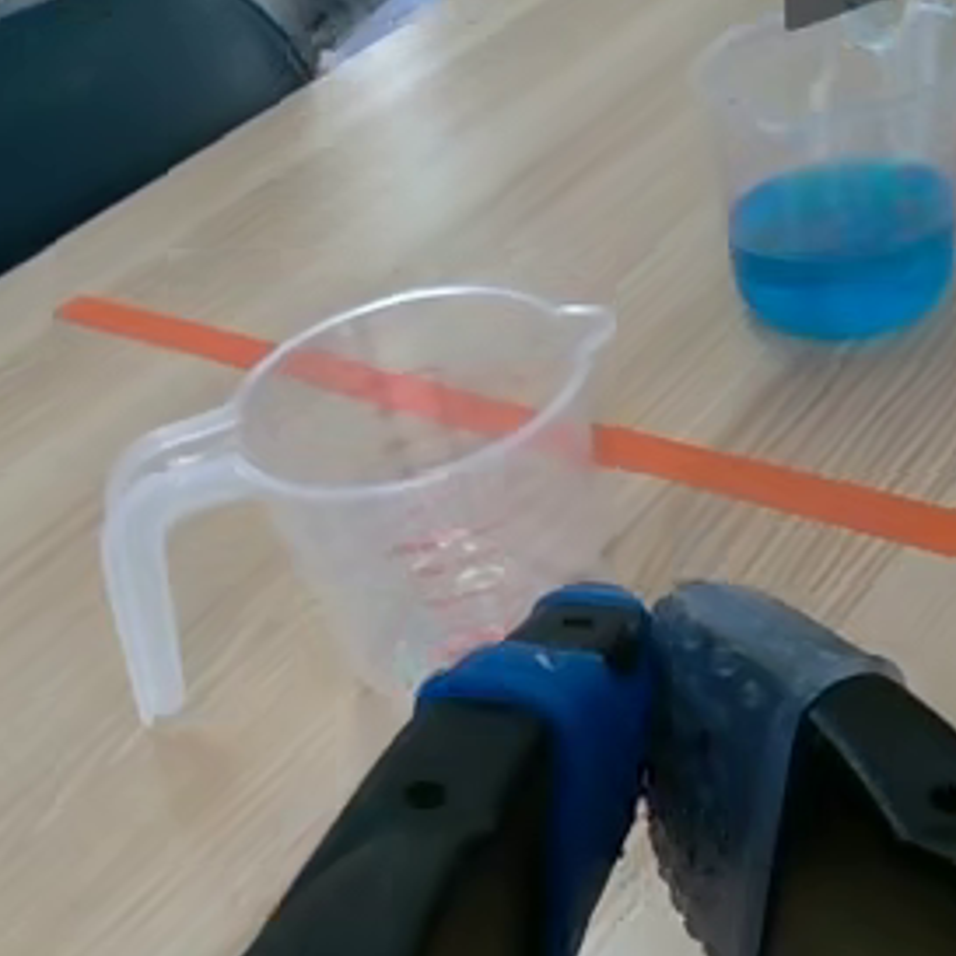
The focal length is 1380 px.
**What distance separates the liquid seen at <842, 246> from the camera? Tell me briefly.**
From the viewpoint of this photo, the liquid seen at <842, 246> is 17.4 inches away.

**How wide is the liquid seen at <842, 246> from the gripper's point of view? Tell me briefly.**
Side to side, the width of the liquid seen at <842, 246> is about 2.9 inches.

